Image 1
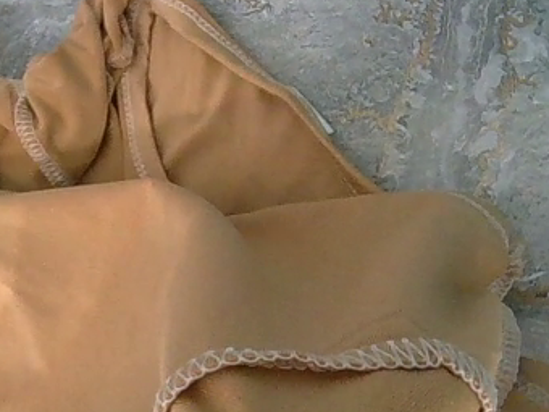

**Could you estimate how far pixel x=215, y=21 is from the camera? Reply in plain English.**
It's 263mm away.

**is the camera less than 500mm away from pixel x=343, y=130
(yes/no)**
Yes

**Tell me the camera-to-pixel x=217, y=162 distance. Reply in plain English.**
261mm or so.

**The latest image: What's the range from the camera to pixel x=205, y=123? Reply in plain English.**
I'd estimate 263mm.

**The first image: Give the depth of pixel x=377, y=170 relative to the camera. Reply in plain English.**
About 243mm.

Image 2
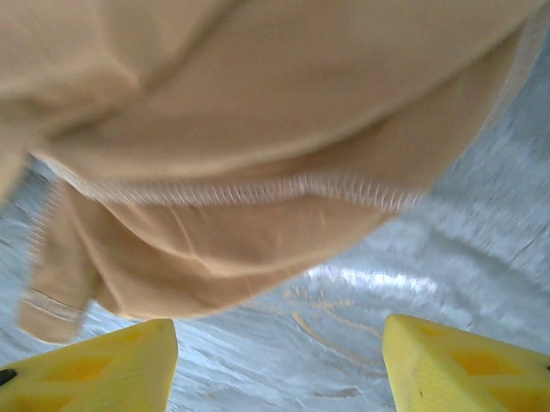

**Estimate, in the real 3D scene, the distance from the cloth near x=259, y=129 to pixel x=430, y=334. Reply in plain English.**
It's about 83mm.

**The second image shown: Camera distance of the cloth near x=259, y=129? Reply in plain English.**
120mm from the camera.

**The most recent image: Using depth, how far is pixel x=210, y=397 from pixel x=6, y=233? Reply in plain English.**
160mm

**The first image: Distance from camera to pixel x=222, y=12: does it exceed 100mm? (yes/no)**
Yes

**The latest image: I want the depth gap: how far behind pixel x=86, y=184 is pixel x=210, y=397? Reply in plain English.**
Approximately 65mm.

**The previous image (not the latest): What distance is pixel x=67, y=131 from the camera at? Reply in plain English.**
Approximately 266mm.

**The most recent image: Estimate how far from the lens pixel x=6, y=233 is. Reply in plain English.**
Around 203mm.

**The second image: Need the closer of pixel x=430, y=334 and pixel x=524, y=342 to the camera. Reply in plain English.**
Pixel x=430, y=334, I think.

